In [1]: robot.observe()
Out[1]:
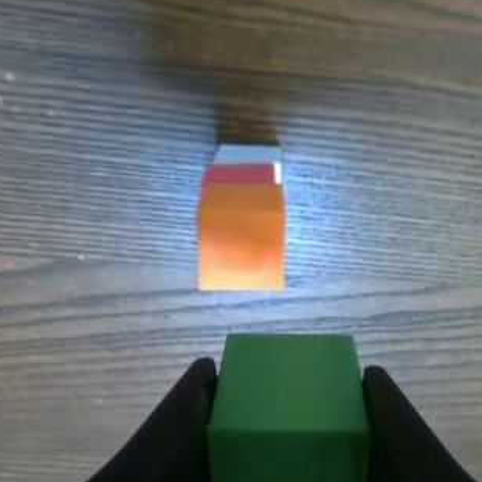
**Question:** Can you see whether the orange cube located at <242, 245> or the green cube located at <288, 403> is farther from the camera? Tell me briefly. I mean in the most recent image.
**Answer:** The farther one is the orange cube.

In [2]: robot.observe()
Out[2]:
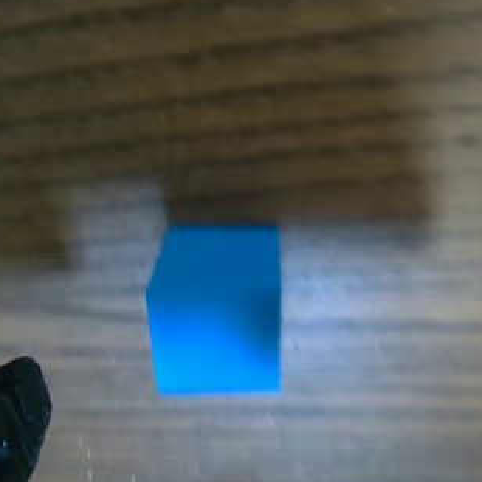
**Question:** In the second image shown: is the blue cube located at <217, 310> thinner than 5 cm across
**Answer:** yes

